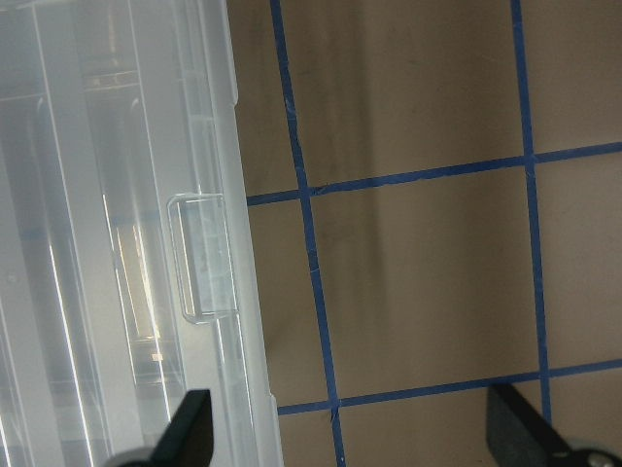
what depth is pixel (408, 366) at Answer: roughly 49.8 centimeters
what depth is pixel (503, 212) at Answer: roughly 47.5 centimeters
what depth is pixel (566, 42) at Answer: roughly 45.1 centimeters
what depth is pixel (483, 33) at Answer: roughly 45.0 centimeters
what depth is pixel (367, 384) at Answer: roughly 50.0 centimeters
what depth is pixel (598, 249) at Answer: roughly 48.1 centimeters
